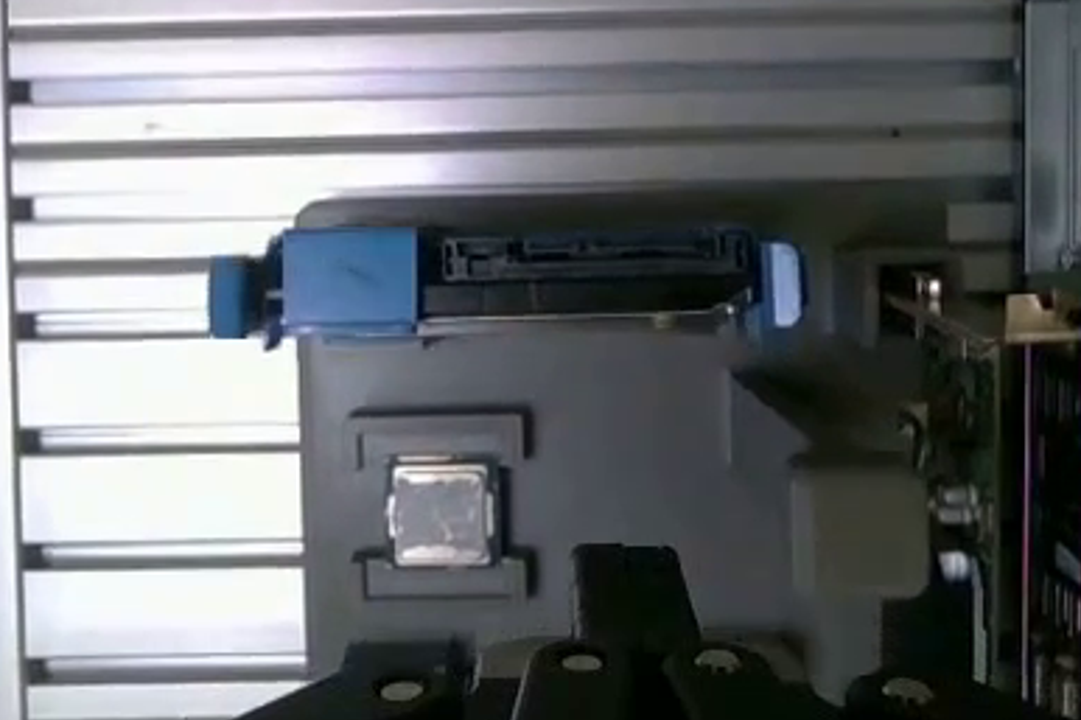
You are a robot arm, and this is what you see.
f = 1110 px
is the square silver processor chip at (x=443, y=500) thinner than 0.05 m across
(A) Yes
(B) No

A

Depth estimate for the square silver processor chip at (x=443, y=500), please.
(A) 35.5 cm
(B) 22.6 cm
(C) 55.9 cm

A

